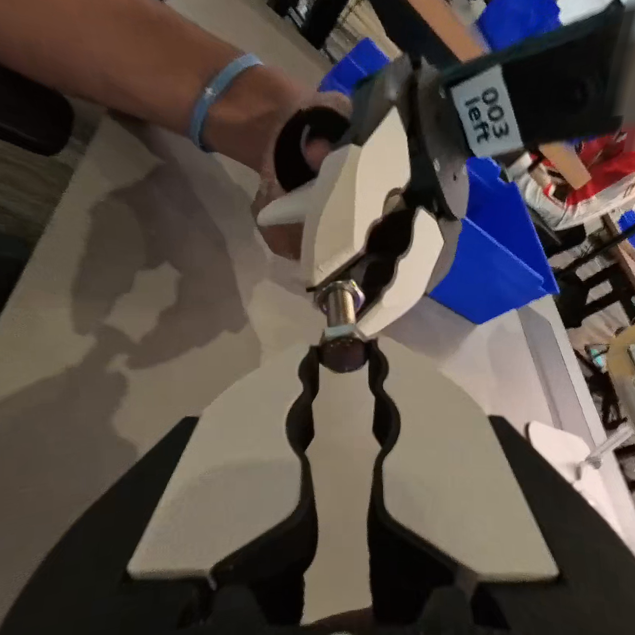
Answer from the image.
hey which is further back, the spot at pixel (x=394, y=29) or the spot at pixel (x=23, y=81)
spot at pixel (x=394, y=29)
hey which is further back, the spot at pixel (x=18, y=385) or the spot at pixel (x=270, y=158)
spot at pixel (x=270, y=158)
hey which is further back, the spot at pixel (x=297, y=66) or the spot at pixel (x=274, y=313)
spot at pixel (x=297, y=66)
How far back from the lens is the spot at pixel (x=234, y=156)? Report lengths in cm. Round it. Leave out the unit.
30
